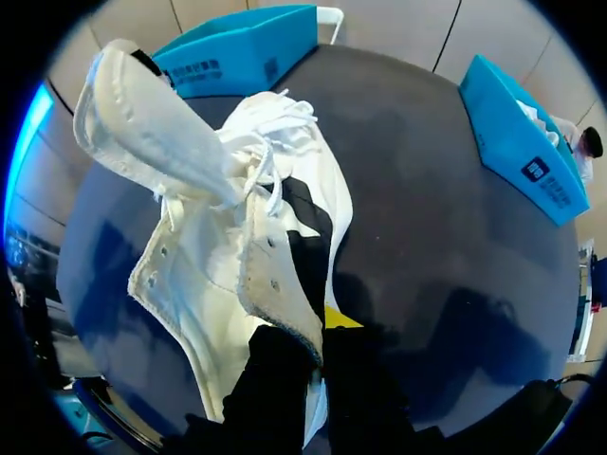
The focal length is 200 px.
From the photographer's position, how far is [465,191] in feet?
0.766

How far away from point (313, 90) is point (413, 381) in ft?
1.506

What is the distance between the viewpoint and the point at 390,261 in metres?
0.206

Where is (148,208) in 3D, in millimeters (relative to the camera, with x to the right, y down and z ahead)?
(-262, -39, 227)

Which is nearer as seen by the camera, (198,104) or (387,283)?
(387,283)

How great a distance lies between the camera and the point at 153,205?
228 mm

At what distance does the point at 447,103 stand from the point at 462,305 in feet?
1.321

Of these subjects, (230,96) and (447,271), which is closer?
(447,271)

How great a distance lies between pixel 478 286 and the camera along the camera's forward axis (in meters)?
0.193

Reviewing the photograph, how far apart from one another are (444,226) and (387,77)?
1.124 feet

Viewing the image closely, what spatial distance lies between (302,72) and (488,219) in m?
0.436

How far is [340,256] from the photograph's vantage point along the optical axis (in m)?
0.207

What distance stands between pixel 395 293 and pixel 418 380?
4.65 inches

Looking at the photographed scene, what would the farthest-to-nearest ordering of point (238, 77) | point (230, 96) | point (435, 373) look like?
point (230, 96) → point (238, 77) → point (435, 373)

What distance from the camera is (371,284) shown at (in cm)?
19.9

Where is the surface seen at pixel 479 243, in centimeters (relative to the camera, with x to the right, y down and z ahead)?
(22.6, 1.4, 21.0)

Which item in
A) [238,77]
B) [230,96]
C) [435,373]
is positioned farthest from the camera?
[230,96]

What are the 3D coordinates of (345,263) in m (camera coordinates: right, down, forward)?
(0.030, 0.032, 0.205)

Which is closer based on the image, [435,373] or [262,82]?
[435,373]

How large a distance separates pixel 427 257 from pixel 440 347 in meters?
0.113

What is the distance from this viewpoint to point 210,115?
0.279 m

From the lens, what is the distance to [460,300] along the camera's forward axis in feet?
0.622

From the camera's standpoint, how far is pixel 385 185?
23.2 cm
